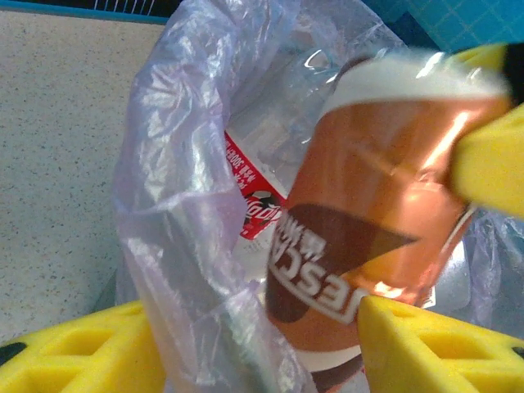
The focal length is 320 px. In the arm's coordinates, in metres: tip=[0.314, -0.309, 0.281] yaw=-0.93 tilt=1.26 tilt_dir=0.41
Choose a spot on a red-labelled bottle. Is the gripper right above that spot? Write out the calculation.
Red-labelled bottle: at (255, 209)
Spot straight below the gripper: below the picture
Gap right in the picture ≈ 0.019 m
Gap up in the picture ≈ 0.072 m
Picture right, in the arm's axes = (cos(yaw), sin(yaw)) = (cos(-0.93), sin(-0.93)) = (0.598, -0.802)
Picture up, in the arm's axes = (-sin(yaw), cos(yaw)) = (0.802, 0.598)
Move = gap right × picture right + gap up × picture up = 0.019 × (0.598, -0.802) + 0.072 × (0.802, 0.598) = (0.069, 0.028) m
Goal = tip + move = (0.314, -0.309) + (0.069, 0.028) = (0.383, -0.281) m
Distance to move = √(0.069² + 0.028²) = 0.074 m
Lined up (within 0.02 m)? 0.074 ≥ 0.02, so no
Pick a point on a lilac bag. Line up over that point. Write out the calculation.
Lilac bag: at (172, 180)
Spot straight below the gripper: below the picture
Gap right in the picture ≈ -0.041 m
Gap up in the picture ≈ 0.013 m
Picture right, in the arm's axes = (cos(yaw), sin(yaw)) = (cos(-0.93), sin(-0.93)) = (0.598, -0.802)
Picture up, in the arm's axes = (-sin(yaw), cos(yaw)) = (0.802, 0.598)
Move = gap right × picture right + gap up × picture up = -0.041 × (0.598, -0.802) + 0.013 × (0.802, 0.598) = (-0.014, 0.041) m
Goal = tip + move = (0.314, -0.309) + (-0.014, 0.041) = (0.300, -0.268) m
Distance to move = √((-0.014)² + 0.041²) = 0.043 m
Already lined up (within 0.02 m)? 0.043 ≥ 0.02, so no
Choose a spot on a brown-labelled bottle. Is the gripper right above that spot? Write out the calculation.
Brown-labelled bottle: at (368, 229)
Spot straight below the gripper: below the picture
Gap right in the picture ≈ 0.010 m
Gap up in the picture ≈ 0.015 m
Picture right, in the arm's axes = (cos(yaw), sin(yaw)) = (cos(-0.93), sin(-0.93)) = (0.598, -0.802)
Picture up, in the arm's axes = (-sin(yaw), cos(yaw)) = (0.802, 0.598)
Move = gap right × picture right + gap up × picture up = 0.010 × (0.598, -0.802) + 0.015 × (0.802, 0.598) = (0.018, 0.001) m
Goal = tip + move = (0.314, -0.309) + (0.018, 0.001) = (0.332, -0.308) m
Distance to move = √(0.018² + 0.001²) = 0.018 m
Lined up (within 0.02 m)? 0.018 < 0.02, so yes
